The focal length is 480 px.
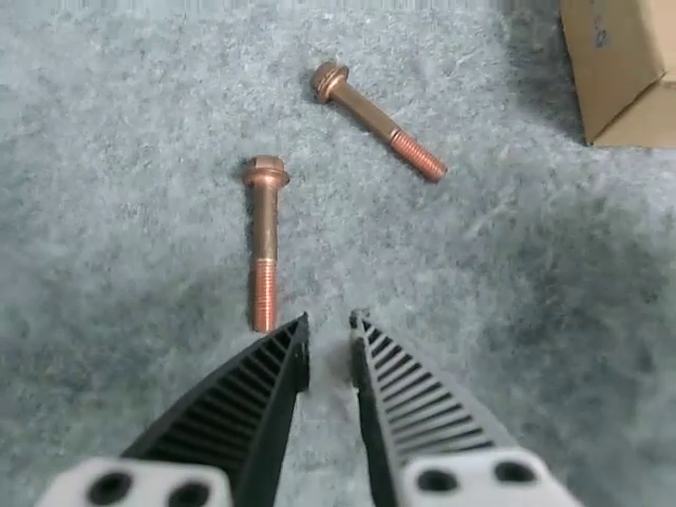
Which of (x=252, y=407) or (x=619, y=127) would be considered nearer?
(x=252, y=407)

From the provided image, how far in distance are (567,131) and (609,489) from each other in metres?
0.154

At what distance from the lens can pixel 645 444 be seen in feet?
0.603

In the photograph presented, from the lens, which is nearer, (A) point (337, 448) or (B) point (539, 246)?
(A) point (337, 448)

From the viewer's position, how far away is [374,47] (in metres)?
0.242

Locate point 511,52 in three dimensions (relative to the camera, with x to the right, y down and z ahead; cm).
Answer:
(8.7, -10.1, 24.1)

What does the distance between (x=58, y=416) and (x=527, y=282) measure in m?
0.198

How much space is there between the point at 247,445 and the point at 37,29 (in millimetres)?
265

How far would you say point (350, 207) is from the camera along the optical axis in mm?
215

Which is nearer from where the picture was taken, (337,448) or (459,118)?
(337,448)

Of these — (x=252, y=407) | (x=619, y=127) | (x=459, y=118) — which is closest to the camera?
(x=252, y=407)

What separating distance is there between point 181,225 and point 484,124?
0.489 feet

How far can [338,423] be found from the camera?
7.35 inches

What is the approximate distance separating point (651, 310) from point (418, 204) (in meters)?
0.106

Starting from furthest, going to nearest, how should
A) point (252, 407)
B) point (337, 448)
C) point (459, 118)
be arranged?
point (459, 118) > point (337, 448) > point (252, 407)

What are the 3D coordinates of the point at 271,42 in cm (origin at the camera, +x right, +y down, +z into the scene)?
(-3.4, -10.6, 24.3)

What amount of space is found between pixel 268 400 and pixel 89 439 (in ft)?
0.438

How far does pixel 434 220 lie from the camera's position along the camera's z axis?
0.699 feet

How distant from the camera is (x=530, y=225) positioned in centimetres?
21.2

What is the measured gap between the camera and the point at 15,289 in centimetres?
20.3

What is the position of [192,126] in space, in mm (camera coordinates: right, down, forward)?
(-69, -60, 228)

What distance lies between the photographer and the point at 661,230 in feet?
0.695

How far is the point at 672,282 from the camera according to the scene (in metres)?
0.204
